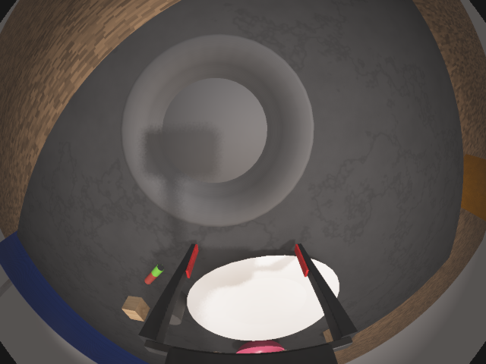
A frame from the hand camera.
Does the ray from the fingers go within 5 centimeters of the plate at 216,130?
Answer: Nope.
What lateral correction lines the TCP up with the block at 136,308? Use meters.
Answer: Should be 0.17 meters to the left.
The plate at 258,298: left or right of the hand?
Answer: The plate at 258,298? right.
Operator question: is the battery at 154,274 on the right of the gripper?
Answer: Nope.
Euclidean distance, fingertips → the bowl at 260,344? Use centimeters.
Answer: Around 23 centimeters, I'd say.
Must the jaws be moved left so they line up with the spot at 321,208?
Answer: Nope.
